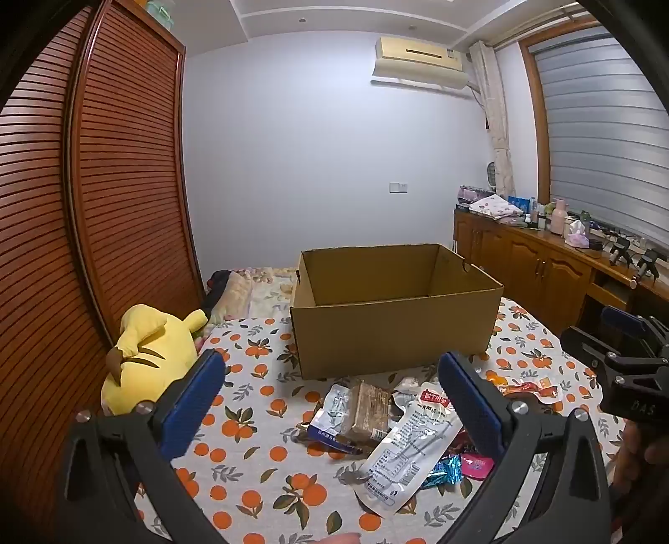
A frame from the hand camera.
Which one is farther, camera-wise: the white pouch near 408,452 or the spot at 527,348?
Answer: spot at 527,348
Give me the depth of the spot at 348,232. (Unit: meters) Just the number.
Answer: 2.21
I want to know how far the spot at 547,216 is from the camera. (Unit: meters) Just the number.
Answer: 1.34
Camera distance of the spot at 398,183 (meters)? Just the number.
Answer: 2.08
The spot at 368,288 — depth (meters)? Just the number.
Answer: 0.54
